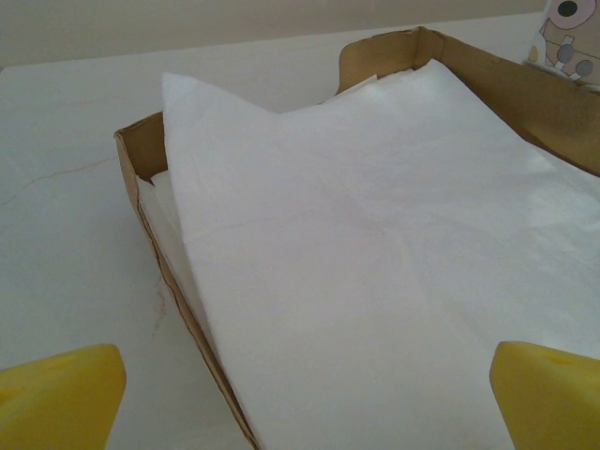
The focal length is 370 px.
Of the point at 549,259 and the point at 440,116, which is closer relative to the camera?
the point at 549,259

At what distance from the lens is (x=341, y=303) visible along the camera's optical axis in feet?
0.472

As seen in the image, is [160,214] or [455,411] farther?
[160,214]

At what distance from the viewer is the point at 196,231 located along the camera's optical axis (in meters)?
0.145

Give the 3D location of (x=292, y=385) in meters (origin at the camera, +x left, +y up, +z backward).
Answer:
(0.003, -0.051, -0.116)

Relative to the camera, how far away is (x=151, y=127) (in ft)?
0.613

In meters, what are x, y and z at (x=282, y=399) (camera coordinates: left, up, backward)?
(0.006, -0.055, -0.114)

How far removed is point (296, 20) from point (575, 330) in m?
0.387

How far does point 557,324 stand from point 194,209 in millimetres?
149

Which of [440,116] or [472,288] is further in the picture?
[440,116]

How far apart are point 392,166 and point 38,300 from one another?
0.641 feet

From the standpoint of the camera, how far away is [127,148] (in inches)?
7.23

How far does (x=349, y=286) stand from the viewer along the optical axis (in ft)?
0.492

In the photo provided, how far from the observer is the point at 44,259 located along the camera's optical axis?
0.656 feet

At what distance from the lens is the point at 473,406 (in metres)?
0.122

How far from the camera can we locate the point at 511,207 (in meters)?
0.180

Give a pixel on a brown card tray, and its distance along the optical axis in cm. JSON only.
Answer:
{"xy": [151, 179], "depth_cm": 19.9}

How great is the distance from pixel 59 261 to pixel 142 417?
0.340 feet
